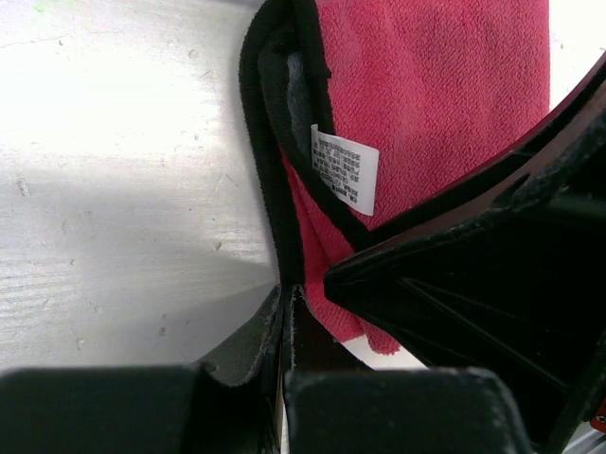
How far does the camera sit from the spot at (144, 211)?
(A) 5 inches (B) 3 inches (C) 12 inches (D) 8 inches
A

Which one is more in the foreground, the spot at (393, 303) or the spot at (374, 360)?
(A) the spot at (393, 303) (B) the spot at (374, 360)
A

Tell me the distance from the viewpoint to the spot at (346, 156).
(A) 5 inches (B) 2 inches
A

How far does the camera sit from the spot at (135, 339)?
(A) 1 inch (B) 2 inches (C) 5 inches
C

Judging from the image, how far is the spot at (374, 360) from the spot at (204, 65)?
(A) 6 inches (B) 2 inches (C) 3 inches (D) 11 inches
A

